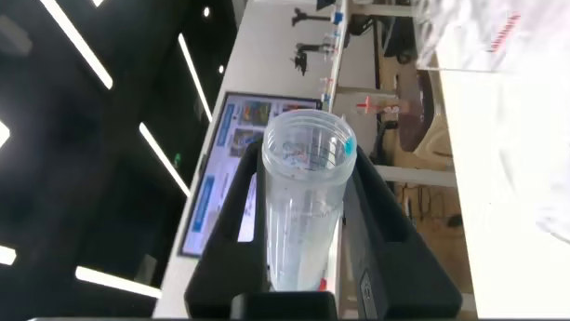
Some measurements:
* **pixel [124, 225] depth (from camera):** 3.7 metres.
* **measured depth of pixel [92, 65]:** 3.2 metres.
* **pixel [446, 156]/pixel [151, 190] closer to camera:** Pixel [446, 156].
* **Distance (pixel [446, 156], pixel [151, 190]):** 3.8 metres.
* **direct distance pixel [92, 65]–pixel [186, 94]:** 1.5 metres.
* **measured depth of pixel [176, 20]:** 4.3 metres.
